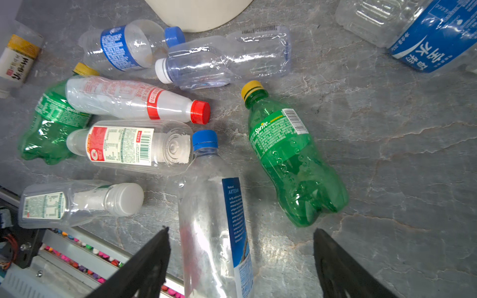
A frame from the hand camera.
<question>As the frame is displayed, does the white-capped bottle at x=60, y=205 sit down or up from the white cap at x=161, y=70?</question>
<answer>down</answer>
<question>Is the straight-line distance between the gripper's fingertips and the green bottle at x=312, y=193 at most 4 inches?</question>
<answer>yes</answer>
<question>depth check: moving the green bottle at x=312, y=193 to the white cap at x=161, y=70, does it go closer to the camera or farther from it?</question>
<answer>farther</answer>
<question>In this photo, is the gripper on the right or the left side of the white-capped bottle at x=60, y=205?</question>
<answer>right</answer>
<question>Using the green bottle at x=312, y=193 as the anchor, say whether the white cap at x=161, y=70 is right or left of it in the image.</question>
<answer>left</answer>
